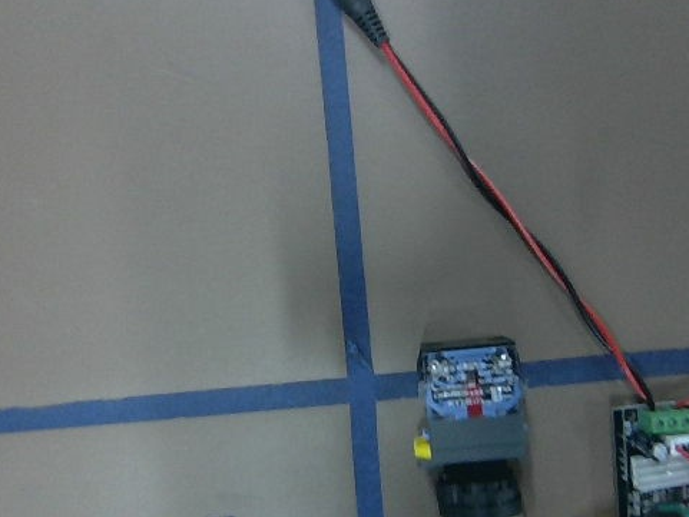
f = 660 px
How far is point (3, 469) from me, looking through this camera? Tell me briefly. Looks like 0.265 meters.
I want to know how far point (470, 125) is from the camera. Answer in a sentence. The camera is 0.250 meters from point (470, 125).
Depth reading at point (32, 249)? Answer in a sentence. Point (32, 249) sits about 0.265 meters away.
